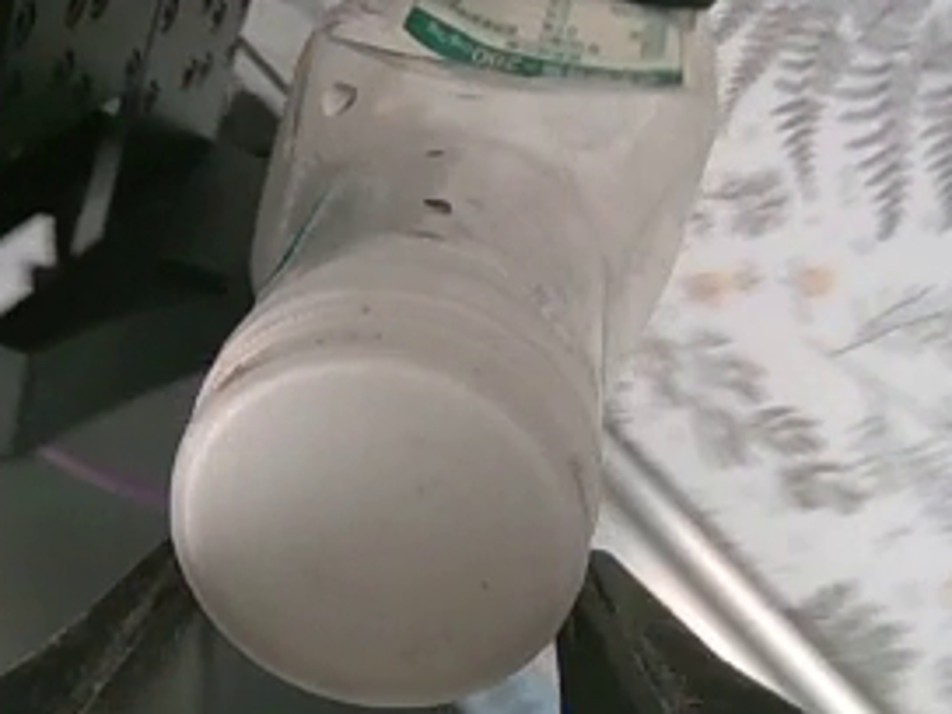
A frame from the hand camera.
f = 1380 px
**If the photo were flipped upside down, which of the white cap located at (383,498) or the short bottle located at (502,134) would end up nearer the top edge?**
the white cap

**Moving your eyes upward from the bottom of the picture, which do you hit first: the short bottle located at (502,134) or the white cap located at (383,498)?**
the white cap

**Considering only the white cap located at (383,498) and the short bottle located at (502,134), is the short bottle located at (502,134) in the background or the foreground?**
the background

